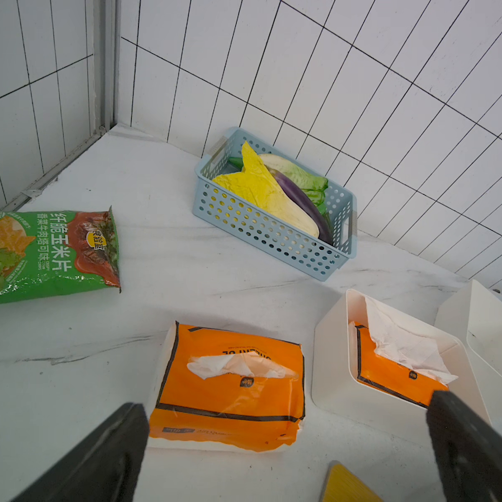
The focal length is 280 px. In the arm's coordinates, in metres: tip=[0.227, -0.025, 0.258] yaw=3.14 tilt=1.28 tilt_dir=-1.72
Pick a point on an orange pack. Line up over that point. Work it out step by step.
Orange pack: at (244, 412)
Where the gripper would land: (155, 496)
Error right in the image ≈ 0.054 m
Error up in the image ≈ 0.052 m
Image right, in the arm's axes = (cos(yaw), sin(yaw)) = (cos(3.14), sin(3.14)) = (-1.000, 0.002)
Image up, in the arm's axes = (-sin(yaw), cos(yaw)) = (-0.002, -1.000)
Move = error right · image right + error up · image up = 0.054 · (-1.000, 0.002) + 0.052 · (-0.002, -1.000) = (-0.054, -0.052) m
New position = tip + move = (0.227, -0.025) + (-0.054, -0.052) = (0.173, -0.077) m
Distance to move = √((-0.054)² + (-0.052)²) = 0.075 m
Lined up to begin with (within 0.02 m)? 0.075 ≥ 0.02, so no
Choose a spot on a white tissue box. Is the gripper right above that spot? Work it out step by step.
White tissue box: at (339, 394)
Where the gripper would land: (155, 496)
Error right in the image ≈ 0.179 m
Error up in the image ≈ 0.090 m
Image right, in the arm's axes = (cos(yaw), sin(yaw)) = (cos(3.14), sin(3.14)) = (-1.000, 0.002)
Image up, in the arm's axes = (-sin(yaw), cos(yaw)) = (-0.002, -1.000)
Move = error right · image right + error up · image up = 0.179 · (-1.000, 0.002) + 0.090 · (-0.002, -1.000) = (-0.179, -0.090) m
New position = tip + move = (0.227, -0.025) + (-0.179, -0.090) = (0.048, -0.115) m
Distance to move = √((-0.179)² + (-0.090)²) = 0.200 m
Lined up (within 0.02 m)? 0.200 ≥ 0.02, so no
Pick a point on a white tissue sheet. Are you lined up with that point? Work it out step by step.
White tissue sheet: at (406, 347)
Where the gripper would land: (155, 496)
Error right in the image ≈ 0.272 m
Error up in the image ≈ 0.148 m
Image right, in the arm's axes = (cos(yaw), sin(yaw)) = (cos(3.14), sin(3.14)) = (-1.000, 0.002)
Image up, in the arm's axes = (-sin(yaw), cos(yaw)) = (-0.002, -1.000)
Move = error right · image right + error up · image up = 0.272 · (-1.000, 0.002) + 0.148 · (-0.002, -1.000) = (-0.272, -0.147) m
New position = tip + move = (0.227, -0.025) + (-0.272, -0.147) = (-0.045, -0.172) m
Distance to move = √((-0.272)² + (-0.147)²) = 0.309 m
Lined up (within 0.02 m)? 0.309 ≥ 0.02, so no
